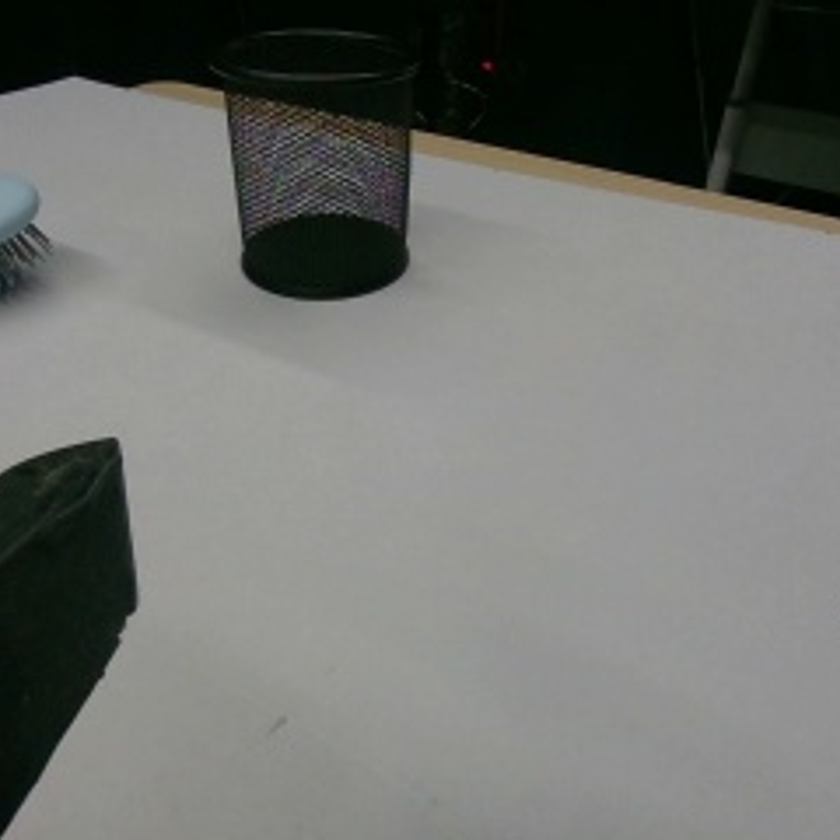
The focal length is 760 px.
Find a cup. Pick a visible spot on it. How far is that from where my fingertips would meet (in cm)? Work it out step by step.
Where the fingertips would meet: pixel (481, 476), depth ≈ 11.2 cm
Cup: pixel (316, 82), depth ≈ 29.0 cm
Forward = object depth - fingertip depth = 29.0 - 11.2 = 17.8 cm
Right of the fingertips ≈ -4.9 cm
Down from the fingertips ≈ -13.7 cm
Total distance = √(forward² + right² + down²) = √(17.8² + (-4.9)² + (-13.7)²) = 23.0 cm
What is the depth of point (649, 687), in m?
0.196
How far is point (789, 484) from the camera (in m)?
0.258
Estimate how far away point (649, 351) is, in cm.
32.2
